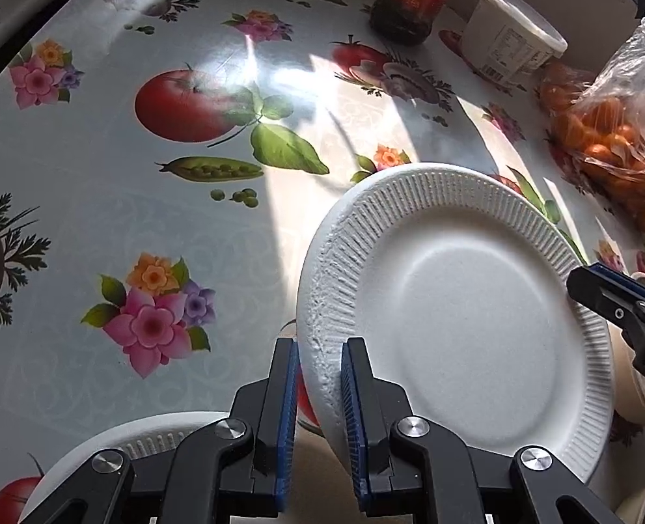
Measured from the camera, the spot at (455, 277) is 17cm away.
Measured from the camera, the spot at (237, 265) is 19cm away.
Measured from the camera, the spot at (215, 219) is 20cm away.
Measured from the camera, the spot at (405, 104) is 30cm away.
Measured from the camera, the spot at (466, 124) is 32cm away.
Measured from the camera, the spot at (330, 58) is 30cm away.
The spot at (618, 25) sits 43cm from the camera.
